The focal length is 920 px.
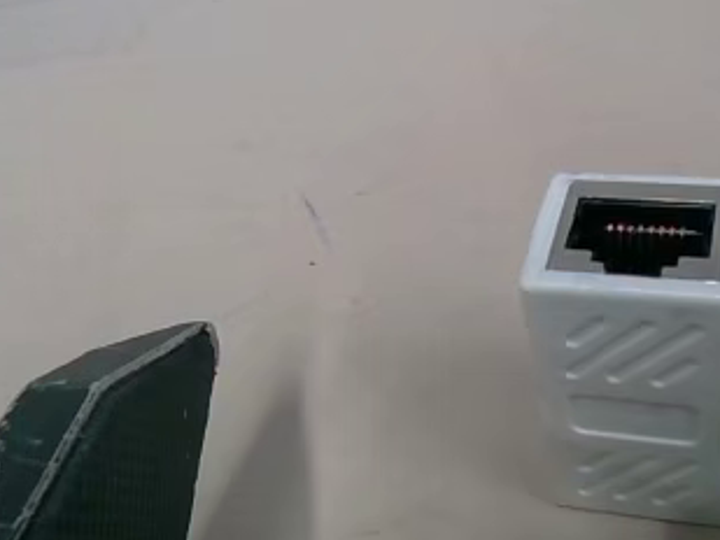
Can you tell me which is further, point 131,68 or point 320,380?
point 131,68

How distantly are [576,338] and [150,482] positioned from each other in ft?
0.134

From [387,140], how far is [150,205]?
4.2 cm

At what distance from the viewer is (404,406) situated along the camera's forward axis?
0.382 ft

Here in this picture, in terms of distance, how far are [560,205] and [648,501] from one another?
33mm

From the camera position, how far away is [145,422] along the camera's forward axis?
0.081 meters

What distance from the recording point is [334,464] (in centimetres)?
11.2

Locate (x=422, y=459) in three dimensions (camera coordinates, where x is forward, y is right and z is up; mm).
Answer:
(110, 8, -23)

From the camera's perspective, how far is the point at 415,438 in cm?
11.3

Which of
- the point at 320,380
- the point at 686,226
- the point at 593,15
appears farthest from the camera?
the point at 593,15

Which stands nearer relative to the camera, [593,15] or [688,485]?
[688,485]

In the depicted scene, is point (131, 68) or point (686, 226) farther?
point (131, 68)

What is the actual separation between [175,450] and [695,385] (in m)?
0.050

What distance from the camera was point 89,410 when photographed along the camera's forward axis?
0.239 feet

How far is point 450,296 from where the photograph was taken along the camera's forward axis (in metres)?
0.128

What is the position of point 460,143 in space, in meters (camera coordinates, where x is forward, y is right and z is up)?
(0.154, 0.017, 0.021)

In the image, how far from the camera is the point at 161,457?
0.086m

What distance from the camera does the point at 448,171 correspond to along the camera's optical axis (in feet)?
0.490

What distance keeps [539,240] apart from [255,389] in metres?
0.051

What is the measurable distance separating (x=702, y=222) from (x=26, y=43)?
0.176 metres

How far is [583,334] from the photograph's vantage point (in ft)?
0.280

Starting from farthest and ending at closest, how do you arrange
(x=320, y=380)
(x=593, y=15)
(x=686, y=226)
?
(x=593, y=15) > (x=320, y=380) > (x=686, y=226)

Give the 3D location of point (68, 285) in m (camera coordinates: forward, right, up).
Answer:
(0.149, -0.045, -0.002)
